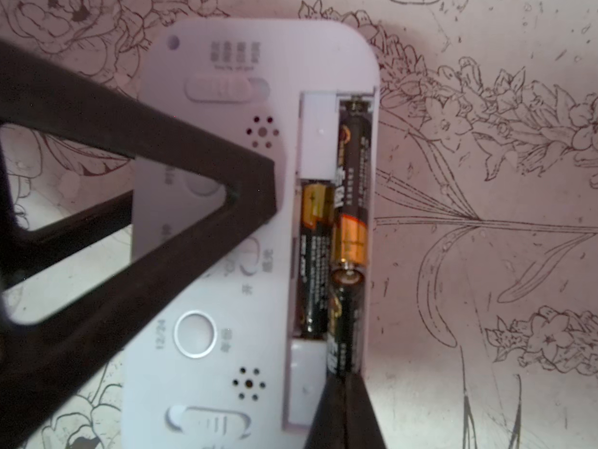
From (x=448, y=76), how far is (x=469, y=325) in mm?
100

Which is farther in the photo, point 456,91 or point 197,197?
point 456,91

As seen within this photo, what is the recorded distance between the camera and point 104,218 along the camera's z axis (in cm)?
12.8

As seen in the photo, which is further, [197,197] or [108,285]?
[197,197]

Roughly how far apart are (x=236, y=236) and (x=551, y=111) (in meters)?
0.136

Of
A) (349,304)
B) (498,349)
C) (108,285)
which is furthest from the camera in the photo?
(498,349)

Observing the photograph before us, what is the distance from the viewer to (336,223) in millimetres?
97

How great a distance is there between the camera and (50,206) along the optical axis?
170 mm

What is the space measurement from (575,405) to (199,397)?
0.147 metres

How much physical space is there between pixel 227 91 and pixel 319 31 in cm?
3.3

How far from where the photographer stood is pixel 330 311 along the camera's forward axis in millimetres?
97

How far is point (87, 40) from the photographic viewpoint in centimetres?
16.6

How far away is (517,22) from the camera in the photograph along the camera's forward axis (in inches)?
4.90

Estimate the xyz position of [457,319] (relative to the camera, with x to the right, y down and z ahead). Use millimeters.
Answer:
(69, 38, 132)

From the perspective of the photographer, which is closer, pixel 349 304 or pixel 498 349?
pixel 349 304

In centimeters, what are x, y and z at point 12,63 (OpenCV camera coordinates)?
(-4.1, -2.2, 5.2)

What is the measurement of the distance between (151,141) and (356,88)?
0.188 ft

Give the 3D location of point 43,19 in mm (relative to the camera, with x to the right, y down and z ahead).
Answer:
(-121, -92, 170)

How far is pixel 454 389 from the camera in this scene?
5.25 inches

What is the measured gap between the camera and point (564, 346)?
123 mm

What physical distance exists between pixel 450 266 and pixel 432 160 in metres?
0.043

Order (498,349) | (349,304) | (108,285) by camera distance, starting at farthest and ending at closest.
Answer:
1. (498,349)
2. (349,304)
3. (108,285)

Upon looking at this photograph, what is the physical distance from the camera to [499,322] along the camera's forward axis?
0.422 feet
